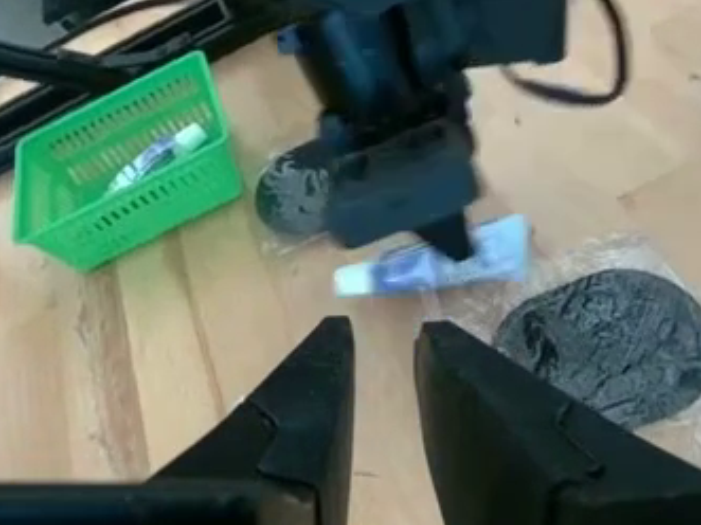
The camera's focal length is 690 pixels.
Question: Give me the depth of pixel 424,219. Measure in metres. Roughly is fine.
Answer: 0.24 metres.

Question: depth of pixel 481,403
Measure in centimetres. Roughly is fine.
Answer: 8 centimetres.

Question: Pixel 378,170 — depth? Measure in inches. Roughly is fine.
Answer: 10 inches.

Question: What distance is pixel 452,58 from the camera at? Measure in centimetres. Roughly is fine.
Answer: 27 centimetres.

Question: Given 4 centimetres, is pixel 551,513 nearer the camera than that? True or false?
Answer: False.

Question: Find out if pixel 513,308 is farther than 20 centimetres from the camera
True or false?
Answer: True.

